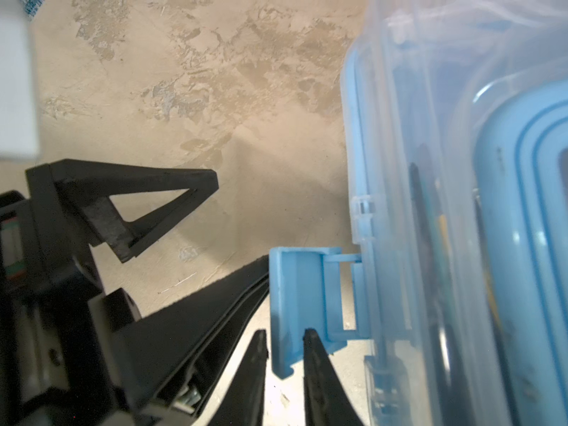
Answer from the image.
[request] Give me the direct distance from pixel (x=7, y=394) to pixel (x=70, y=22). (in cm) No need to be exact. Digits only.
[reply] 41
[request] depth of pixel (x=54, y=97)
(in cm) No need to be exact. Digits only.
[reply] 28
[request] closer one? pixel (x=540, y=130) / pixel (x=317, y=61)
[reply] pixel (x=540, y=130)
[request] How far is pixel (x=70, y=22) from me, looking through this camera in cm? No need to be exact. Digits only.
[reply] 30
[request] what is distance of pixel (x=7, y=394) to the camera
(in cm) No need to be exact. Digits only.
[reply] 6
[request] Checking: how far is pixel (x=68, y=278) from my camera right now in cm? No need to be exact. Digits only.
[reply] 8
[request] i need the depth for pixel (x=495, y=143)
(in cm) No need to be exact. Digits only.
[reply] 7
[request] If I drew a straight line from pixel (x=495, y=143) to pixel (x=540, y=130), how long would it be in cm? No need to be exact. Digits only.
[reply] 1
